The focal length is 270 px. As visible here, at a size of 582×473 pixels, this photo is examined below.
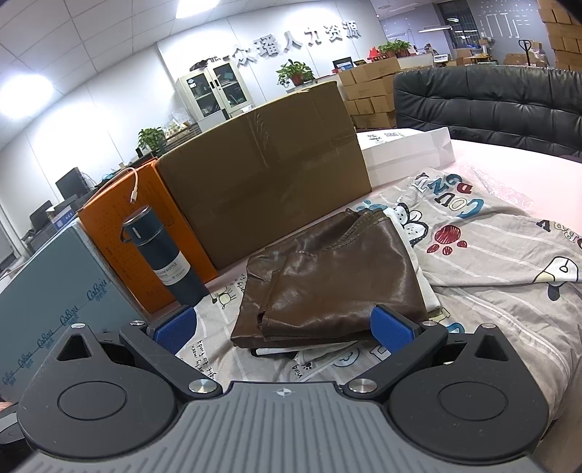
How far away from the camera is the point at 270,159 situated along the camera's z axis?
0.535 metres

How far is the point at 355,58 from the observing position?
4.304m

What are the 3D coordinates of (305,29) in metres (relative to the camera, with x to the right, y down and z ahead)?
(0.396, -3.794, 3.730)

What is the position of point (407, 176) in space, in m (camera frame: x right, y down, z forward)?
(0.314, -0.165, 0.617)

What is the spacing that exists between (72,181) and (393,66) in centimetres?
428.1

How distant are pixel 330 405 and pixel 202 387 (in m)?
0.030

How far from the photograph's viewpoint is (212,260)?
0.588 metres

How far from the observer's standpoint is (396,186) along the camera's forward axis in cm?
56.9

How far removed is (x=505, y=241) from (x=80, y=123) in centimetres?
450.3

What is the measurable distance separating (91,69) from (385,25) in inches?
230.82

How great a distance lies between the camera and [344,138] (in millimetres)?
553

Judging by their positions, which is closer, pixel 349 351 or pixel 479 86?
pixel 349 351

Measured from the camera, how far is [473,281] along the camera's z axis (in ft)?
0.922

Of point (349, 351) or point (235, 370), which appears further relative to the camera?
point (235, 370)

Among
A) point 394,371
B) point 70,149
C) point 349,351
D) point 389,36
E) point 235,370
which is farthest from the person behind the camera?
point 389,36

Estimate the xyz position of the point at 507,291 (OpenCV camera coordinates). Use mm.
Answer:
(271, 60, 239)

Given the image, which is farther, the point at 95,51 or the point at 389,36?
the point at 389,36

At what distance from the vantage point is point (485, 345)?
0.222 feet

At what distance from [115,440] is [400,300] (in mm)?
292

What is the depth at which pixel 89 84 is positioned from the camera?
2.702 m

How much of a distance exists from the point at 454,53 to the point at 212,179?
24.886 ft

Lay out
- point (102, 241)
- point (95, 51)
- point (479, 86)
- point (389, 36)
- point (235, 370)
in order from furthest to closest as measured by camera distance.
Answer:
point (389, 36) > point (95, 51) > point (479, 86) > point (102, 241) > point (235, 370)

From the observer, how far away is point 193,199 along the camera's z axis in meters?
0.522
